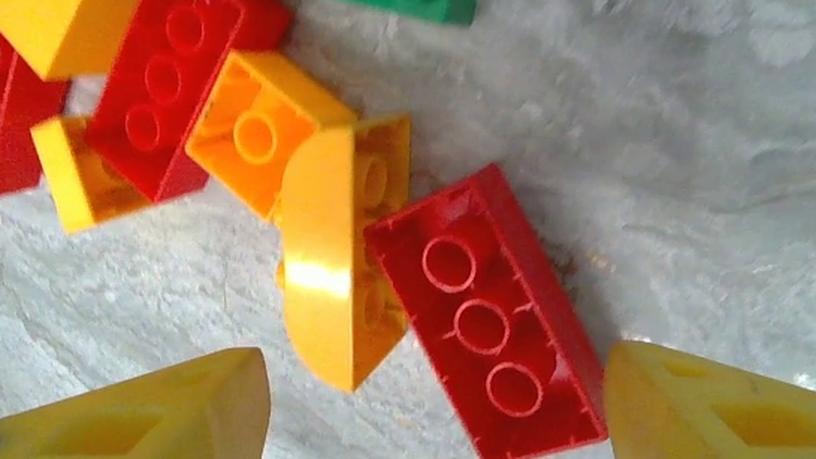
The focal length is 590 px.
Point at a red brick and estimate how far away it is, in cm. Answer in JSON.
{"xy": [486, 316], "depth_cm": 13.8}
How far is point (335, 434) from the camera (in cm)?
18.1
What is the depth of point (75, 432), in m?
0.068
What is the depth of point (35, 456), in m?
0.060
